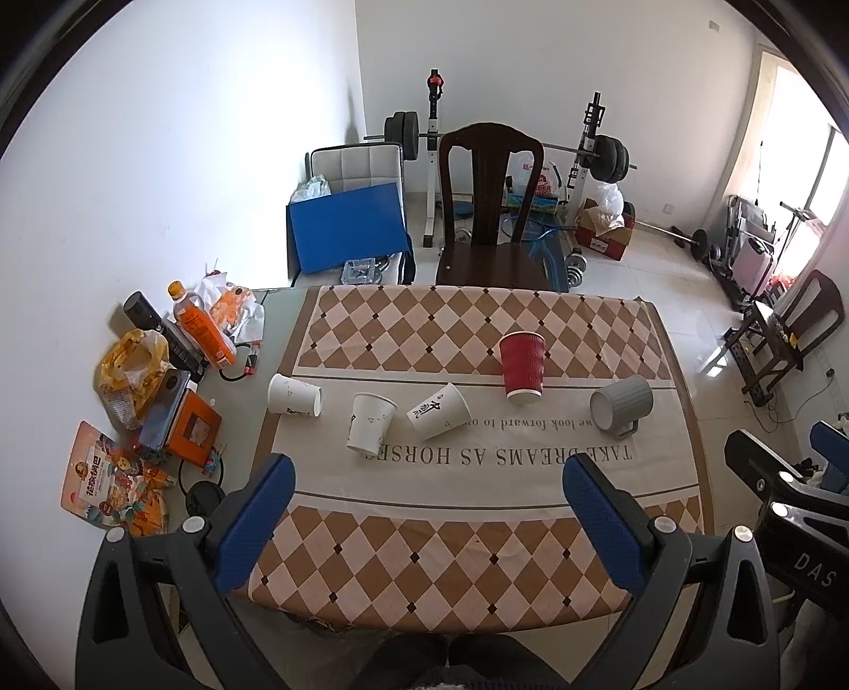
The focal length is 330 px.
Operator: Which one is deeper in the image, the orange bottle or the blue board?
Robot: the blue board
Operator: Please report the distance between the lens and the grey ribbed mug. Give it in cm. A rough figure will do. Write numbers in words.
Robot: forty-nine centimetres
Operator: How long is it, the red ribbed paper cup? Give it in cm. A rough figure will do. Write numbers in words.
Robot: thirteen centimetres
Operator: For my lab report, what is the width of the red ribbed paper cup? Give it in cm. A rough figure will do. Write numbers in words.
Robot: eight centimetres
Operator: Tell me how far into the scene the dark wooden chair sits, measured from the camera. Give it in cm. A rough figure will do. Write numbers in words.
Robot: one hundred twenty-six centimetres
